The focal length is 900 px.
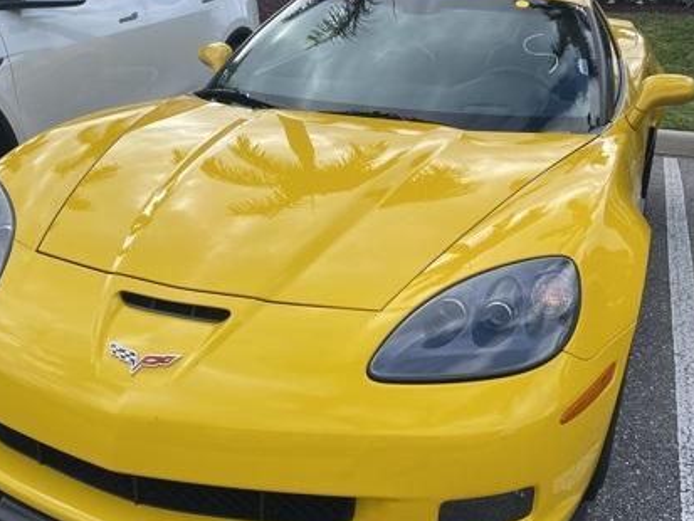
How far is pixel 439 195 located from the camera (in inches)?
93.0

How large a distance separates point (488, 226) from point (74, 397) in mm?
1043

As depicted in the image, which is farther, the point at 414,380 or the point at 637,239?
the point at 637,239

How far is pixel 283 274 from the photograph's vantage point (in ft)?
6.74

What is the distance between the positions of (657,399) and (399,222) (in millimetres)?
1391

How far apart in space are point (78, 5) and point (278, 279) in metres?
2.68

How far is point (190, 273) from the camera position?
2.07 meters

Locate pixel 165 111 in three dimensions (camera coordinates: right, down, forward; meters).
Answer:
(-0.62, -0.50, 3.08)

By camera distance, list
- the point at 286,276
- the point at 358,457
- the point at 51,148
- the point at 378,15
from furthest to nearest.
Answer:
the point at 378,15 > the point at 51,148 > the point at 286,276 > the point at 358,457

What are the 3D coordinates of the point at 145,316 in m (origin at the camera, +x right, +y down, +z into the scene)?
(-0.44, 0.12, 1.98)

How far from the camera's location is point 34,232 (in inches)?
90.4

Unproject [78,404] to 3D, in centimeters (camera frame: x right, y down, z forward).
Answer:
(-55, 30, 184)

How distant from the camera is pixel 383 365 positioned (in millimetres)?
1853

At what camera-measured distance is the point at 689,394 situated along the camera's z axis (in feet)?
10.3

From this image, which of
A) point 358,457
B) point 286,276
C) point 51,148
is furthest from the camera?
point 51,148

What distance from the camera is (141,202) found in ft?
7.77

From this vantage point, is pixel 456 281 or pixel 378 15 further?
pixel 378 15

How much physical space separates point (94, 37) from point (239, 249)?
106 inches

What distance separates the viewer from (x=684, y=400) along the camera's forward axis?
3.08 metres

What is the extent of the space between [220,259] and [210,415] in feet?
1.50

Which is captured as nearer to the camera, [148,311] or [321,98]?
[148,311]

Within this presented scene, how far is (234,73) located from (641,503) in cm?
208

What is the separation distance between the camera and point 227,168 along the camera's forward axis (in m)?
2.53
